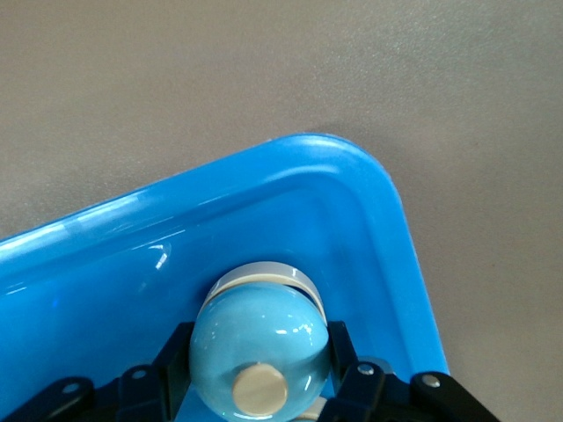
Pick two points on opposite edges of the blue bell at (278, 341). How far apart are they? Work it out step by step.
Real size ≈ 5.3 cm
Edge pixels: (190, 341), (328, 341)
Size in the image = 328 − 190 = 138 px
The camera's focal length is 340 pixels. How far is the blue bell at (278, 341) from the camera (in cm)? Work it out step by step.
Depth = focal length × real size ÷ size in the image = 340 × 5.3 ÷ 138 = 13.1 cm
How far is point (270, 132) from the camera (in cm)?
15.4
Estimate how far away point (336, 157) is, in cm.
12.3
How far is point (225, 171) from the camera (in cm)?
12.4
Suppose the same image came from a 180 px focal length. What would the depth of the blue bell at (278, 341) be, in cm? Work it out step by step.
Depth = focal length × real size ÷ size in the image = 180 × 5.3 ÷ 138 = 6.9 cm
